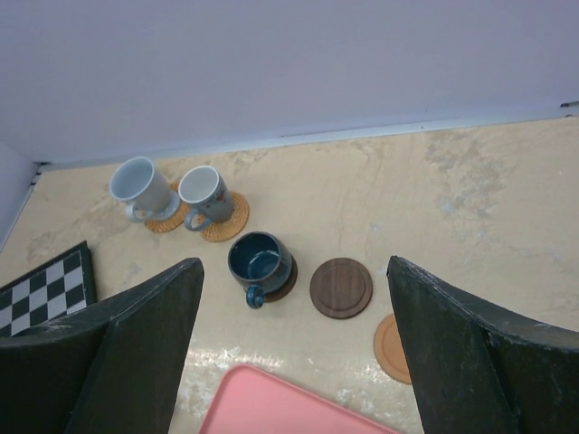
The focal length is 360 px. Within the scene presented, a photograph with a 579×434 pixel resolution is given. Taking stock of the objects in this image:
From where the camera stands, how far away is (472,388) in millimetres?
78

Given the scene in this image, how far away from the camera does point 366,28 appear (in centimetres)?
49.7

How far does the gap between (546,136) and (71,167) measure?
3.122ft

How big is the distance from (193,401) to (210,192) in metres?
0.31

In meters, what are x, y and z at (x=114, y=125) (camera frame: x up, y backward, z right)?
(0.199, -0.723, -0.374)

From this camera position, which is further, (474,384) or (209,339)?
(209,339)

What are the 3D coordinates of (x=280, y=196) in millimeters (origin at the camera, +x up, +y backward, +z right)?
(45, -617, -27)

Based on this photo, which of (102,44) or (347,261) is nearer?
(347,261)

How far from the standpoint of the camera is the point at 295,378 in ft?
1.54

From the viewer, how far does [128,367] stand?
8.5cm

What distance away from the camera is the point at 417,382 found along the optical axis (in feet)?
0.37

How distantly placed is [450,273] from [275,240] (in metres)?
0.24

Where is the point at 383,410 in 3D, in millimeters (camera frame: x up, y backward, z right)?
(-227, -427, 104)

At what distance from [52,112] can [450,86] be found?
752 mm

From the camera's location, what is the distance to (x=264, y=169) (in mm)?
656

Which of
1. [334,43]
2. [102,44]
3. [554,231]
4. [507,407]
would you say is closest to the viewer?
[507,407]

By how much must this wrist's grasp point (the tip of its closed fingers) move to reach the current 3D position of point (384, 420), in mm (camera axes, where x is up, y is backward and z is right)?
(-219, -272, 106)

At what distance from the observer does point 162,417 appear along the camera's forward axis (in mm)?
106

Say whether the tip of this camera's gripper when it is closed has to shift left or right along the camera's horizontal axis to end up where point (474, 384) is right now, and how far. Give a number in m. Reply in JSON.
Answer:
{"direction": "right", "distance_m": 0.040}

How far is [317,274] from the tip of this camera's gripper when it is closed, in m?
0.38

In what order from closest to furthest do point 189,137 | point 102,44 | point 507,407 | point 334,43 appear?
point 507,407 → point 334,43 → point 102,44 → point 189,137

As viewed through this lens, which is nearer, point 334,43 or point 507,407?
point 507,407

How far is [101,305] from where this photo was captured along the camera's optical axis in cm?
9.4

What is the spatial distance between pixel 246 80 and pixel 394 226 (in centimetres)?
34.2

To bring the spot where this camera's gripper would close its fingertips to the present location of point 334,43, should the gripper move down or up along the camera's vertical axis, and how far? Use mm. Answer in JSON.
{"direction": "up", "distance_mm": 282}

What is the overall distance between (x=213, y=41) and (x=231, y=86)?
8.5 cm

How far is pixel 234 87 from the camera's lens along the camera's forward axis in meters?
0.61
